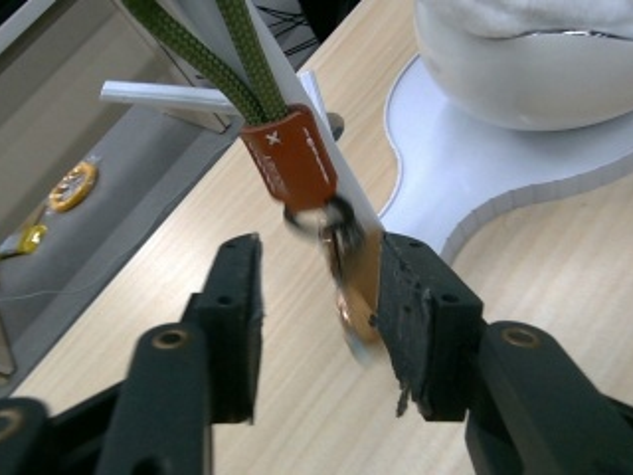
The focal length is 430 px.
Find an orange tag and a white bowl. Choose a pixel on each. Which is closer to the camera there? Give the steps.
Orange tag: pixel (285, 143), depth ≈ 14.0 cm
White bowl: pixel (541, 82), depth ≈ 17.6 cm
Compare the depths: 14.0 < 17.6
Answer: orange tag
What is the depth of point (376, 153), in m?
0.294
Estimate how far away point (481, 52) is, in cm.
17.8
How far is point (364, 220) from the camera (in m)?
0.182
